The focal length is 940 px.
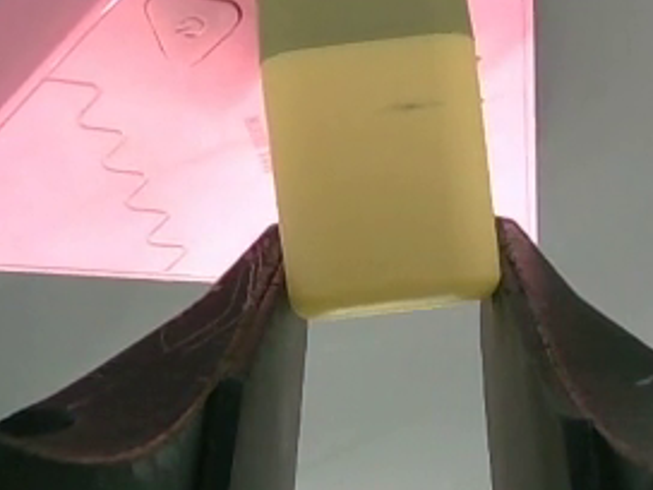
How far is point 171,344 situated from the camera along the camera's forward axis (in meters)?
0.100

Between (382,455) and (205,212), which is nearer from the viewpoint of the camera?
(382,455)

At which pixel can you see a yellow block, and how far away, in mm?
(370,121), 117 mm

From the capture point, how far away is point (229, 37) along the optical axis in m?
0.146

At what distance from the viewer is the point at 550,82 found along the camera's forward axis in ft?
0.687

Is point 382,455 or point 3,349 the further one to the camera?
point 3,349

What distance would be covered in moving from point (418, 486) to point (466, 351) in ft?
0.157

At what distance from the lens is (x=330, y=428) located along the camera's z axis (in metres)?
0.073

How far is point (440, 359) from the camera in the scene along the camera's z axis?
0.297ft

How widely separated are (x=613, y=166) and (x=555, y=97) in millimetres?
34

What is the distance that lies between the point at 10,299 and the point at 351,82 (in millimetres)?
192

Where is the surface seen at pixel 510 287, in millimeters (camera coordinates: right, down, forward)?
(23, 5, 120)

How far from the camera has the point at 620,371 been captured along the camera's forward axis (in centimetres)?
8.9

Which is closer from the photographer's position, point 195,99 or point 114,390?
point 114,390

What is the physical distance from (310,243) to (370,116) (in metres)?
0.018

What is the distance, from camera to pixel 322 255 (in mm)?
119

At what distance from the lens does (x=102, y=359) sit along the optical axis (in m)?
0.314

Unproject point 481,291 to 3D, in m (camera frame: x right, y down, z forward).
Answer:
(0.020, 0.006, 0.121)
